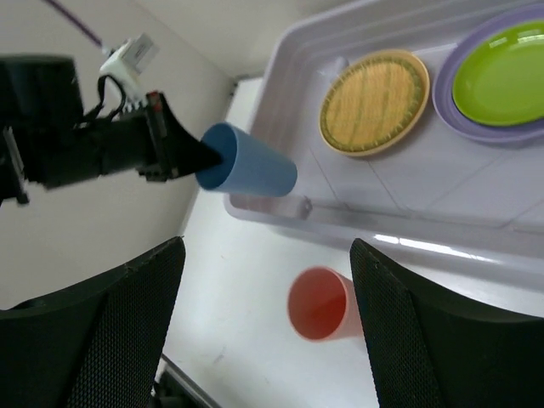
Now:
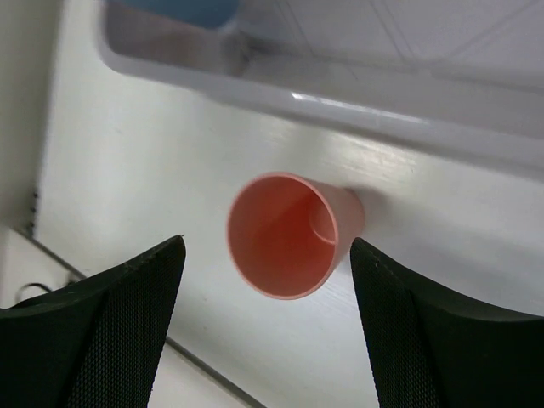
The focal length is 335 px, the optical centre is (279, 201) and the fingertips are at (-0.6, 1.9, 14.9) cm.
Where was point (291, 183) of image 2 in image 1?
[330, 276]
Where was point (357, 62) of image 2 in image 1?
[373, 212]
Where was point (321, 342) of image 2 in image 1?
out of view
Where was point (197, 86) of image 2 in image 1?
[277, 223]
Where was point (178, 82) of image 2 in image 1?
[267, 222]
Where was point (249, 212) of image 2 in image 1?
[302, 293]
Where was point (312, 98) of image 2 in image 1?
[347, 228]
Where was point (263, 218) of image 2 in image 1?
[311, 300]
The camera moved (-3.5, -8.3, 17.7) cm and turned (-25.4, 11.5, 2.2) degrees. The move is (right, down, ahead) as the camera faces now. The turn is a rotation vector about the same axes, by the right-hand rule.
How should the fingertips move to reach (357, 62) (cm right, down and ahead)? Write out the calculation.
Match in image 1: (373, 212)
Lens distortion: small
With the camera's turn undone = (373, 212) rotated by (25.4, -11.5, -2.2) degrees = (305, 55)
Shift in x = 305 - 357 = -52 px
Pixels from centre = 305 - 279 = 26 px
Depth = (focal length * move right - pixels from centre * move ahead) / shift = (335 * (-3.5) - 26 * 17.7) / (-52) = (-1172.5 - 460.2) / (-52) = -1632.7 / (-52) = 31.4 cm
Right of the camera = (x - centre x) * depth / focal length = (357 - 279) * 31.4 / 335 = 7.3 cm
Down from the camera = (y - centre y) * depth / focal length = (62 - 201) * 31.4 / 335 = -13.0 cm
Offset = (right, down, depth) - fingertips = (7.3, -13.0, 31.4) - (-0.6, 1.9, 14.9) = (7.9, -14.9, 16.5) cm
Between the fingers? no
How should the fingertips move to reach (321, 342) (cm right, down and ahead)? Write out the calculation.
Match in image 1: out of view, so can't triangulate
Depth: about 35.6 cm
Right of the camera = (x - centre x) * depth / focal length = (321 - 279) * 35.6 / 335 = 4.5 cm
Down from the camera = (y - centre y) * depth / focal length = (342 - 201) * 35.6 / 335 = 15.0 cm
Offset = (right, down, depth) - fingertips = (4.5, 15.0, 35.6) - (-0.6, 1.9, 14.9) = (5.1, 13.1, 20.7) cm
Between the fingers? no
